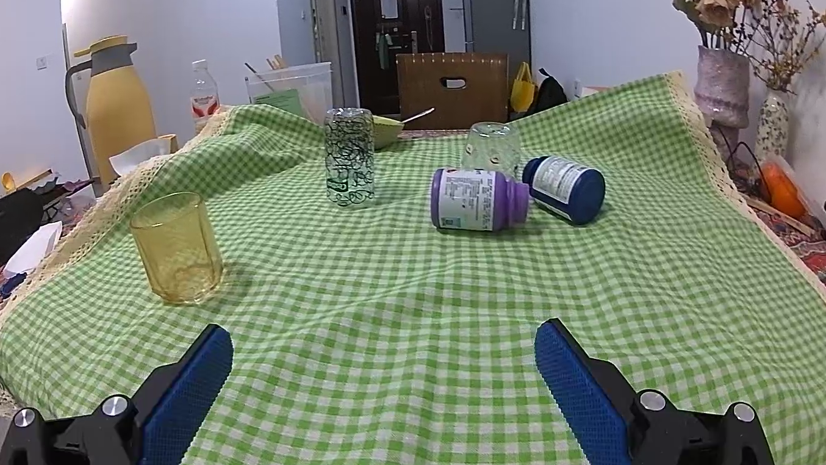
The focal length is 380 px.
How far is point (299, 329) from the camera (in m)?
0.27
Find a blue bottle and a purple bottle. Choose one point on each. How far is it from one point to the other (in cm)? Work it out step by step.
Blue bottle: at (568, 188), depth ≈ 36.9 cm
Purple bottle: at (466, 199), depth ≈ 36.7 cm
Offset in the image plane ≈ 11.7 cm
Depth offset = 36.9 - 36.7 = 0.2 cm
Distance = sqrt(offset in the image plane^2 + depth offset^2) = sqrt(11.7^2 + 0.2^2) = 11.7 cm
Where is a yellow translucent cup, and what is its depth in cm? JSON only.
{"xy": [171, 229], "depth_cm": 27.8}
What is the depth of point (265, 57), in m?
2.71
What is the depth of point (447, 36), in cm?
446.1
